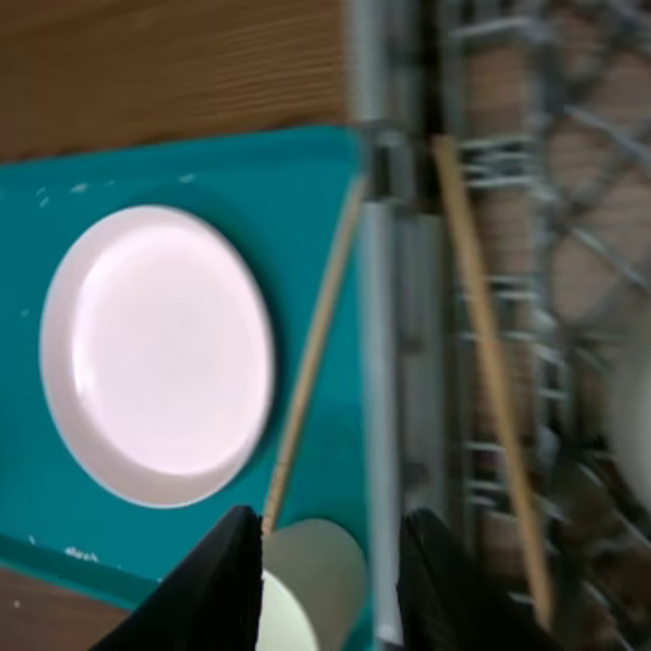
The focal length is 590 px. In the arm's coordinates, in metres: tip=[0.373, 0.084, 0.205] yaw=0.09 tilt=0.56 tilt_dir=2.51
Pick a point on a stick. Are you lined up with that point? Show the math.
Stick: at (467, 246)
Where the gripper would land: (513, 372)
Error right in the image ~ -0.017 m
Error up in the image ~ 0.058 m
Image right, in the arm's axes = (cos(yaw), sin(yaw)) = (cos(0.09), sin(0.09)) = (0.996, 0.090)
Image up, in the arm's axes = (-sin(yaw), cos(yaw)) = (-0.090, 0.996)
Move = error right * image right + error up * image up = -0.017 * (0.996, 0.090) + 0.058 * (-0.090, 0.996) = (-0.022, 0.056) m
Goal = tip + move = (0.373, 0.084) + (-0.022, 0.056) = (0.351, 0.140) m
Distance to move = sqrt((-0.022)**2 + 0.056**2) = 0.060 m
Lined up (within 0.02 m)? 0.060 >= 0.02, so no
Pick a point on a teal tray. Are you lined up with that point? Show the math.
Teal tray: at (263, 181)
Where the gripper would land: (513, 372)
Error right in the image ~ -0.145 m
Error up in the image ~ 0.100 m
Image right, in the arm's axes = (cos(yaw), sin(yaw)) = (cos(0.09), sin(0.09)) = (0.996, 0.090)
Image up, in the arm's axes = (-sin(yaw), cos(yaw)) = (-0.090, 0.996)
Move = error right * image right + error up * image up = -0.145 * (0.996, 0.090) + 0.100 * (-0.090, 0.996) = (-0.153, 0.087) m
Goal = tip + move = (0.373, 0.084) + (-0.153, 0.087) = (0.220, 0.171) m
Distance to move = sqrt((-0.153)**2 + 0.087**2) = 0.176 m
Lined up (within 0.02 m)? 0.176 >= 0.02, so no
